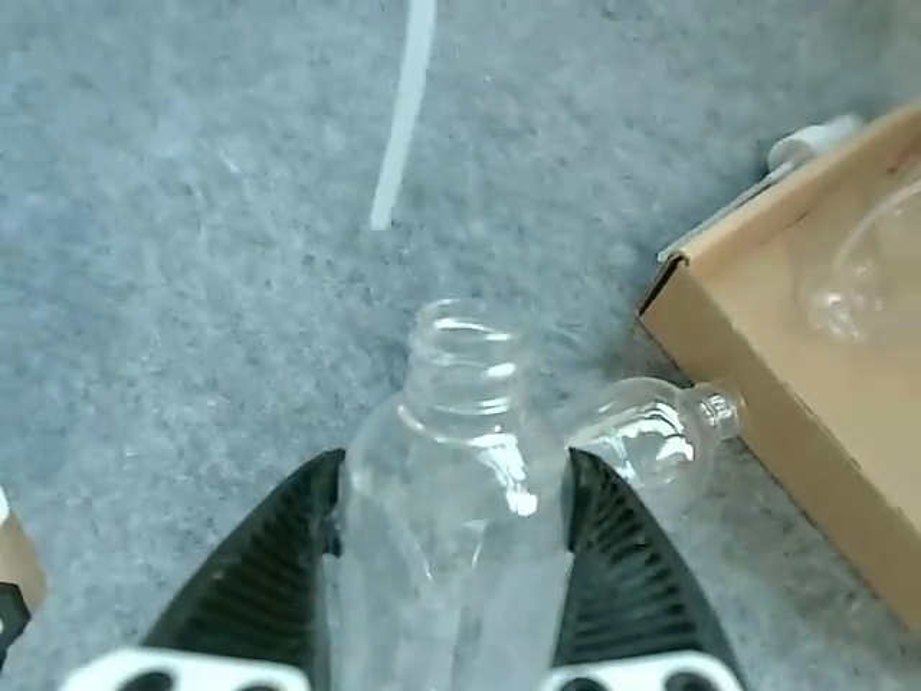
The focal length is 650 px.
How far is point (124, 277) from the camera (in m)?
0.234
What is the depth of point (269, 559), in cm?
9.3
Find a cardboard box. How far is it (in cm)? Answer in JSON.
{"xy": [832, 449], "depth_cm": 19.5}
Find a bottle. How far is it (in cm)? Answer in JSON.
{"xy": [455, 488], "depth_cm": 11.8}
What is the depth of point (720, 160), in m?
0.279
